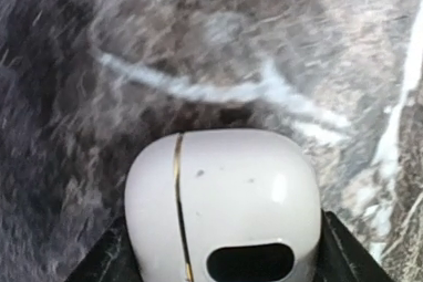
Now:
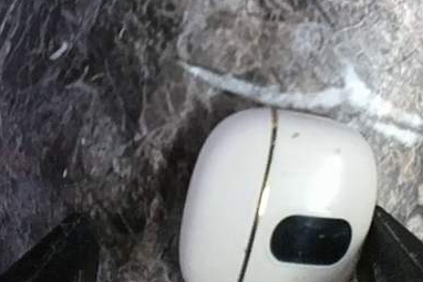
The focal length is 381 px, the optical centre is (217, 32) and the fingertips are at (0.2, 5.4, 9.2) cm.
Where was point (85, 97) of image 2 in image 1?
[6, 80]
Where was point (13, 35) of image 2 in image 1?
out of view
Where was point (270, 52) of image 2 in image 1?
[183, 41]
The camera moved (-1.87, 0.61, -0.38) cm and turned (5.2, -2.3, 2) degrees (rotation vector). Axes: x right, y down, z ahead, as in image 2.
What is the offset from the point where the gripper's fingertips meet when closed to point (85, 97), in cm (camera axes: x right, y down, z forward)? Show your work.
Same point in image 1: (6, 80)
Lens distortion: too large to triangulate
Depth ≈ 10.0 cm
Right of the camera ≈ -3.6 cm
Down from the camera ≈ 1.8 cm
Offset = (right, down, depth) − fingertips = (-3.6, 1.8, 10.0) − (0.2, 5.4, 9.2) = (-3.8, -3.6, 0.8) cm
If I closed now, would that point be between the fingertips? no
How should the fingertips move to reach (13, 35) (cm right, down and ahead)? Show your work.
Same point in image 1: out of view, so can't triangulate
Depth ≈ 10.2 cm
Right of the camera ≈ -6.1 cm
Down from the camera ≈ 0.1 cm
Offset = (right, down, depth) − fingertips = (-6.1, 0.1, 10.2) − (0.2, 5.4, 9.2) = (-6.3, -5.3, 1.0) cm
If I closed now, would that point be between the fingertips? no
